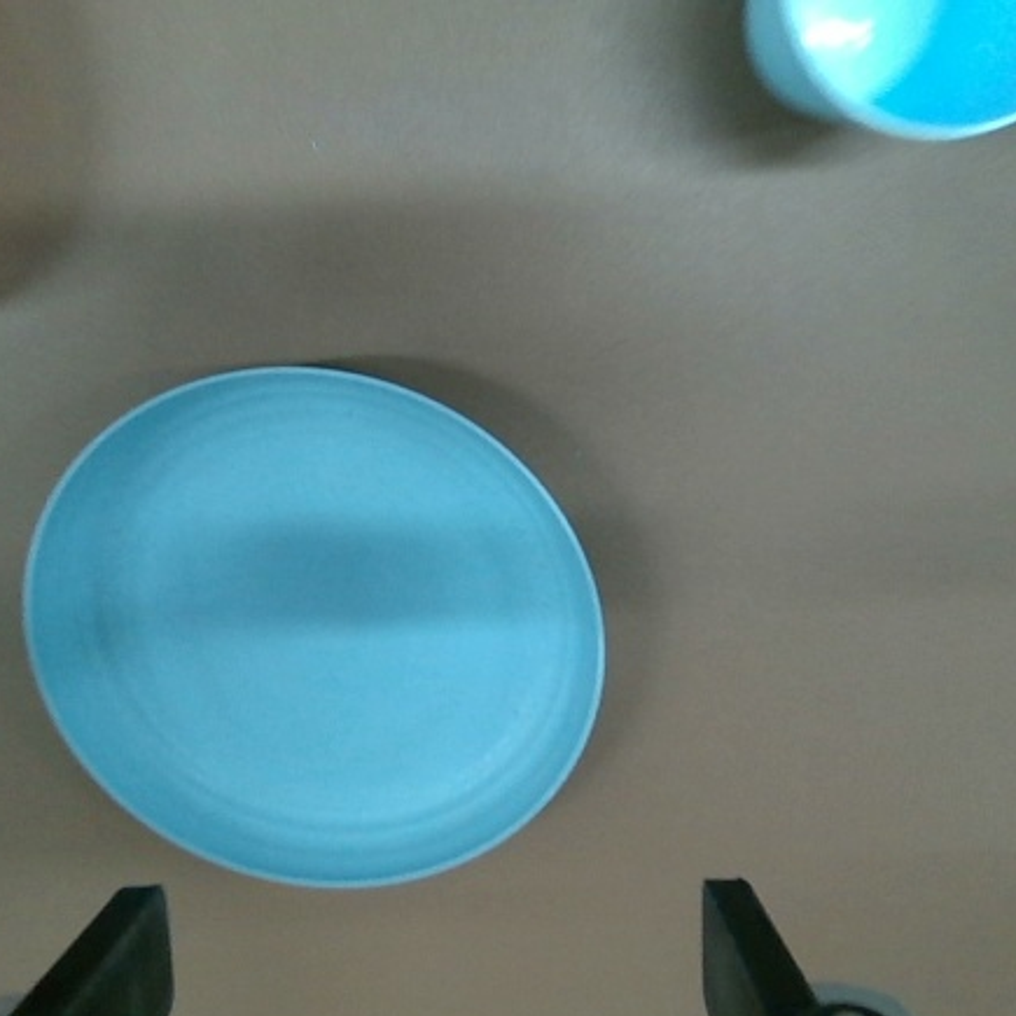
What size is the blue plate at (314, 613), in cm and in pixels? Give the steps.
Physical span: about 20.4 cm
Opposite edges: (26, 627), (601, 627)
Span in pixels = 601 - 26 = 575 px
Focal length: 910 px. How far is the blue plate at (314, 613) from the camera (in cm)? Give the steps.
Depth = focal length * physical span / span in pixels = 910 * 20.4 / 575 = 32.3 cm
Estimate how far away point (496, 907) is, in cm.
38.0
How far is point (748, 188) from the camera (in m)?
0.271
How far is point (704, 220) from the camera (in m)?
0.275
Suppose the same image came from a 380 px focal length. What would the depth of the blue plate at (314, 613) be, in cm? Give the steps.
Depth = focal length * physical span / span in pixels = 380 * 20.4 / 575 = 13.5 cm
